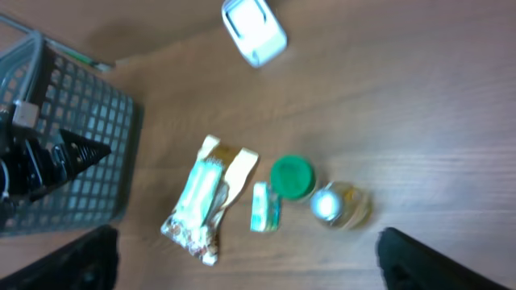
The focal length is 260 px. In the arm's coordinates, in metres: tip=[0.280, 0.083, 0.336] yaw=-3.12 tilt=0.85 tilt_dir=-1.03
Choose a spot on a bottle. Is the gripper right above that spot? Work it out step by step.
Bottle: at (339, 202)
Spot straight below the gripper: (371, 225)
Error right in the image ≈ -0.009 m
Error up in the image ≈ 0.025 m
Image right, in the arm's axes = (cos(yaw), sin(yaw)) = (cos(-3.12), sin(-3.12)) = (-1.000, -0.022)
Image up, in the arm's axes = (-sin(yaw), cos(yaw)) = (0.022, -1.000)
Move = error right × image right + error up × image up = -0.009 × (-1.000, -0.022) + 0.025 × (0.022, -1.000) = (0.010, -0.025) m
Target = tip + move = (0.280, 0.083) + (0.010, -0.025) = (0.290, 0.058) m
Length of the move = √(0.010² + (-0.025)²) = 0.027 m
Lined up (within 0.02 m)? 0.027 ≥ 0.02, so no
